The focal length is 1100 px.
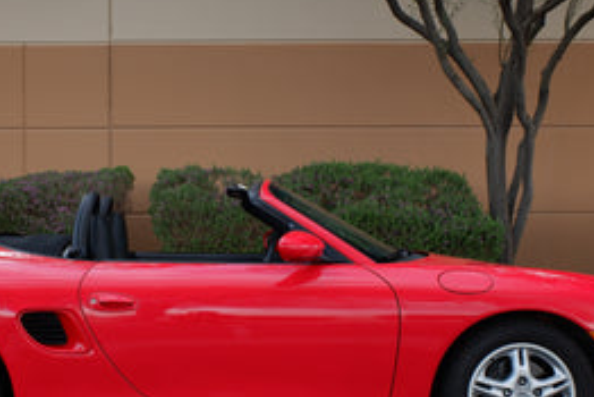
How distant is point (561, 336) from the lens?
4874 millimetres

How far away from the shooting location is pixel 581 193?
11634 mm

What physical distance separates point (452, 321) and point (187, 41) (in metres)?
7.19

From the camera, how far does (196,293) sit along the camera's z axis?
4.71 m

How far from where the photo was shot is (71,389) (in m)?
4.62

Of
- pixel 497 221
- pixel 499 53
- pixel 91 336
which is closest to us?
pixel 91 336

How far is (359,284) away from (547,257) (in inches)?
284

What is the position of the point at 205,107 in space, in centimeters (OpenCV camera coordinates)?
(-95, -94, 1142)

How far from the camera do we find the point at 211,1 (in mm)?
11453

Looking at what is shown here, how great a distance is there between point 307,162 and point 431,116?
1.38 meters

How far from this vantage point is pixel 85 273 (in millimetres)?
4749

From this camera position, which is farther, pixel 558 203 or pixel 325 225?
pixel 558 203

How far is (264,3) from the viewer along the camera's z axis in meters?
11.5

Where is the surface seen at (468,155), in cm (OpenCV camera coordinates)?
(176, -44, 1159)

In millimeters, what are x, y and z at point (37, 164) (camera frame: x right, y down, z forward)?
(-2685, -354, 11262)

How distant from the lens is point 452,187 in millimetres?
9734

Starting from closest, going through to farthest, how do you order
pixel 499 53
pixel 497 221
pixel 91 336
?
pixel 91 336, pixel 497 221, pixel 499 53

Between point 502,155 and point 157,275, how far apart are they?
5.92 m

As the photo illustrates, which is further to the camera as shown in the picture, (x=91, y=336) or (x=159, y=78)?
(x=159, y=78)

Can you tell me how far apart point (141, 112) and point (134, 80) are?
338 millimetres

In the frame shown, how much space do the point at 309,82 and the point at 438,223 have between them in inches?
116

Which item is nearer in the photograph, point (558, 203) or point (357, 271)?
point (357, 271)

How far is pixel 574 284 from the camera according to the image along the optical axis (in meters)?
5.03
